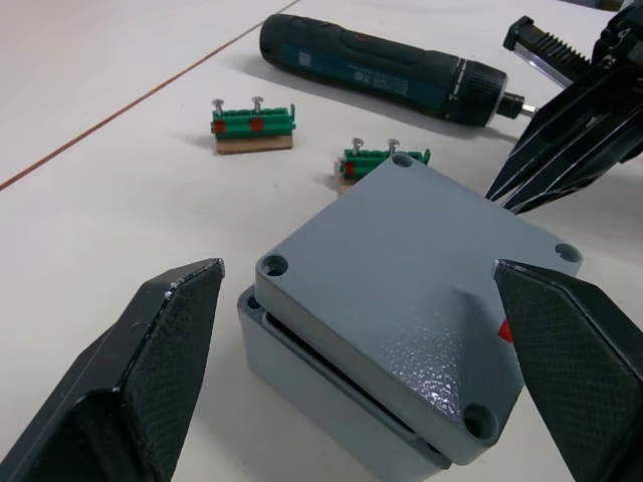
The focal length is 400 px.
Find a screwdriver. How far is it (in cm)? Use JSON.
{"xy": [388, 70], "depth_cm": 26.0}
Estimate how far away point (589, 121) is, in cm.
14.8
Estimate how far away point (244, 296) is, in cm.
11.8
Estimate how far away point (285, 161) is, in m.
0.23
